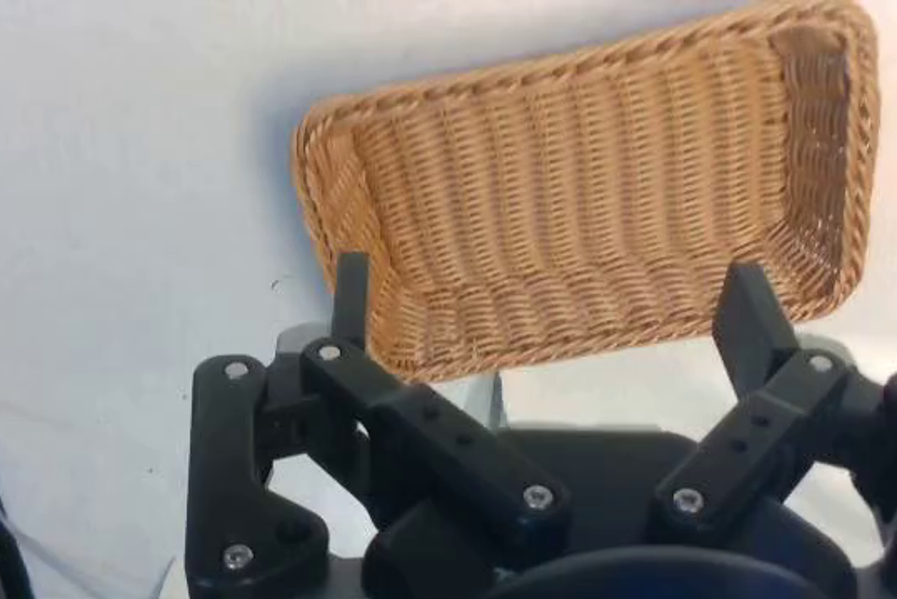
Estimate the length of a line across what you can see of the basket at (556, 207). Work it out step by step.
Physical size ≈ 29.6 cm
Opposite edges: (312, 239), (873, 147)
Size in pixels = √((873 − 312)² + (239 − 147)²) = 568 px
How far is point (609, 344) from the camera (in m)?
0.614
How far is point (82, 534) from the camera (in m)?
0.840
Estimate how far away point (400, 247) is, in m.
0.620
